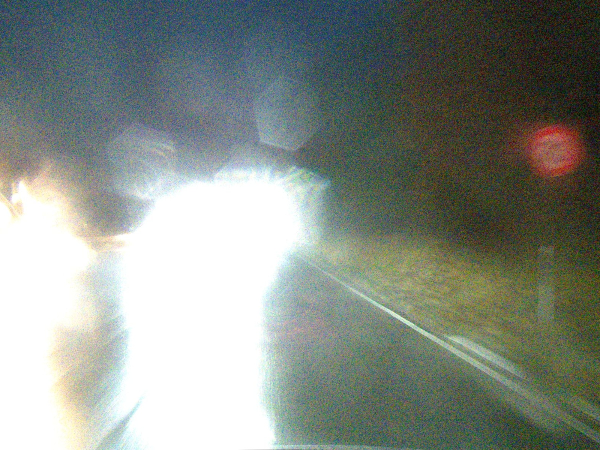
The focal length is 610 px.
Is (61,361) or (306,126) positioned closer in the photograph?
(61,361)

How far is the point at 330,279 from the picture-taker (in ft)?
60.4

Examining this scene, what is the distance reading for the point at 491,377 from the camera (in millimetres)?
6582

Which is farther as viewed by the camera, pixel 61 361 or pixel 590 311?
pixel 590 311

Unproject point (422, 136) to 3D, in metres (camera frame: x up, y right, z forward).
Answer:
(2.89, 4.21, 20.83)

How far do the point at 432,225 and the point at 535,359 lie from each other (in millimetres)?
16225

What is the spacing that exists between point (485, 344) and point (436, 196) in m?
20.3

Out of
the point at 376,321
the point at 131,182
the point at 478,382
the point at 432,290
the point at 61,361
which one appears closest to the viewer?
the point at 478,382

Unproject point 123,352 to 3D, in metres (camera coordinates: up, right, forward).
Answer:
(-1.49, -2.15, 7.35)

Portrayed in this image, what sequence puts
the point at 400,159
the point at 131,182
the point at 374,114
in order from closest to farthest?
1. the point at 400,159
2. the point at 374,114
3. the point at 131,182

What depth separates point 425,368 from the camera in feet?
22.6

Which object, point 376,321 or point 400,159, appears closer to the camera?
point 376,321

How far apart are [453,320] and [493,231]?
6.16 metres

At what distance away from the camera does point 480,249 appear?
15.3 meters

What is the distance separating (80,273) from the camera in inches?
723

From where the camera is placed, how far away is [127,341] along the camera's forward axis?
26.4 feet

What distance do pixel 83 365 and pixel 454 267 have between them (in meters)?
9.90

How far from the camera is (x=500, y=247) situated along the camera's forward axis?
1473cm

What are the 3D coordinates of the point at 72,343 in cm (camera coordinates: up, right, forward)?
(-148, -297, 783)

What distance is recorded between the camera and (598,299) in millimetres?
9142

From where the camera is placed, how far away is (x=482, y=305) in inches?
444

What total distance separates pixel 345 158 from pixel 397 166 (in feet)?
27.8

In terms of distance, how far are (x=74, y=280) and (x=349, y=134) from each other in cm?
2438
